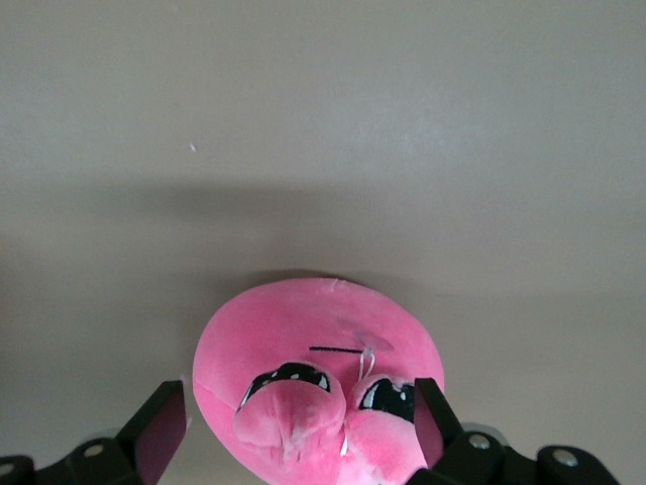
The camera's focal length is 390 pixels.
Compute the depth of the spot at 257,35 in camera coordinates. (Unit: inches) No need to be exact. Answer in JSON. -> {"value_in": 12}
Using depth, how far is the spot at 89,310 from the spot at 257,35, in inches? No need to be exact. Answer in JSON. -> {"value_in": 11}
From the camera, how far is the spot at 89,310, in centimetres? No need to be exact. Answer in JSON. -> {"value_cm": 36}
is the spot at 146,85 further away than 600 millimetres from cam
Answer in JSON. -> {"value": false}
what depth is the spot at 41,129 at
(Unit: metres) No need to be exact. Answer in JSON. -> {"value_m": 0.33}
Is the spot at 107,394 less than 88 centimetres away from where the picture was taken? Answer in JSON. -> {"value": true}
